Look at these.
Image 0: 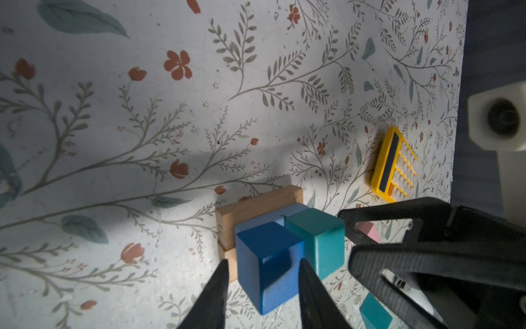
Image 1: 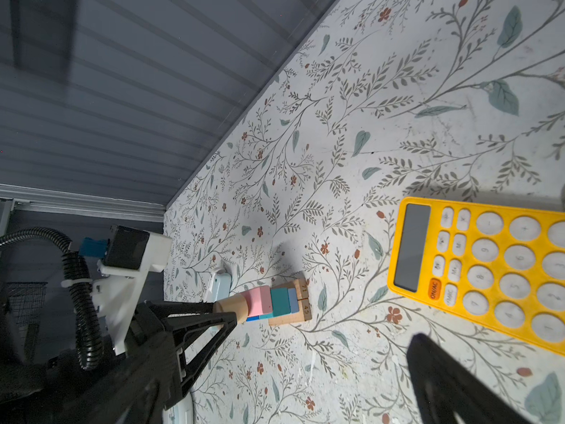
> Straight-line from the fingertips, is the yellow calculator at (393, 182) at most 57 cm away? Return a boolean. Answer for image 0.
True
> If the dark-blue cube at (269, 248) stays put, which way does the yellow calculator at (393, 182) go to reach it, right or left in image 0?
Left
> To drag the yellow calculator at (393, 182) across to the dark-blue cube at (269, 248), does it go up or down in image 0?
Down
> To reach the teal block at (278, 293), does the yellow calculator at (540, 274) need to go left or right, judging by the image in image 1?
Left
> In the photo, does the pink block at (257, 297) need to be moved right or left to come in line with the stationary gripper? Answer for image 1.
Right
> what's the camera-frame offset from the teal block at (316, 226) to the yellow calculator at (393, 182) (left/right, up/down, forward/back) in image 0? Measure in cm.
14.3 cm right / 1.5 cm up / 13.2 cm forward
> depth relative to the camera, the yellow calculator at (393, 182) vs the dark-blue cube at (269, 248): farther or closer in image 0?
Farther
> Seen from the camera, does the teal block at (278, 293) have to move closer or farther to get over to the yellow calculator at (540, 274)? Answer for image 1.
Closer
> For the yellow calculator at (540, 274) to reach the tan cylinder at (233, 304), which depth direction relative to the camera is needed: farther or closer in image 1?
Farther
